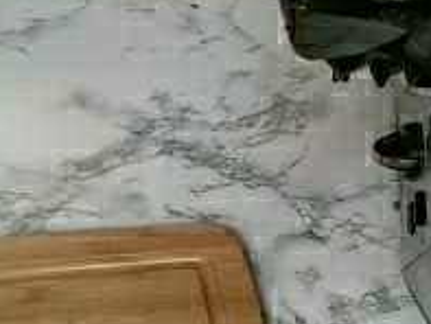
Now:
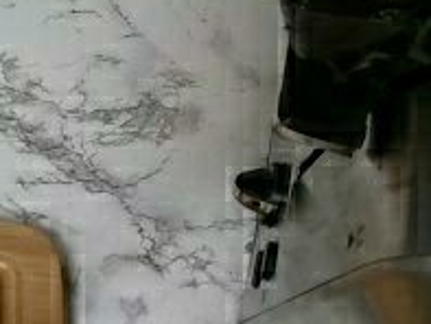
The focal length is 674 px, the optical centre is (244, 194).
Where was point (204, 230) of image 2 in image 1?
[353, 199]
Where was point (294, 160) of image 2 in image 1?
[422, 118]
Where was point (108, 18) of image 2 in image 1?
[232, 39]
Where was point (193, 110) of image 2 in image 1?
[320, 98]
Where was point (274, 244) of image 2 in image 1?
[421, 192]
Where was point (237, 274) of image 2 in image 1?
[391, 231]
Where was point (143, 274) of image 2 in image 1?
[310, 247]
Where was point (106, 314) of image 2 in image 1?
[286, 285]
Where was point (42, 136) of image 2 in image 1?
[201, 151]
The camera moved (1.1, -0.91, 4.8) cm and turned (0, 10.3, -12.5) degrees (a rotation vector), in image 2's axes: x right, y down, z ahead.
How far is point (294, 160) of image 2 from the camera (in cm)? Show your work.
In image 1: (422, 118)
Lens distortion: small
With the camera's turn undone = (422, 118) rotated by (0, -10.3, 12.5) degrees = (310, 147)
Parallax in x = 310 - 294 = 16 px
Pixels from centre = 310 - 244 = 66 px
Depth = (focal length * move right - pixels from centre * move ahead) / parallax = (674 * 1.1 - 66 * 4.8) / 16 = (741.4 - 316.8) / 16 = 424.6 / 16 = 26.5 cm
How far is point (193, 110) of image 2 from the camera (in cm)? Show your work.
In image 1: (320, 98)
Lens distortion: small
With the camera's turn undone = (320, 98) rotated by (0, -10.3, 12.5) degrees = (218, 104)
Parallax in x = 218 - 193 = 25 px
Pixels from centre = 218 - 244 = -26 px
Depth = (focal length * move right - pixels from centre * move ahead) / parallax = (674 * 1.1 - (-26) * 4.8) / 25 = (741.4 - (-124.8)) / 25 = 866.2 / 25 = 34.6 cm
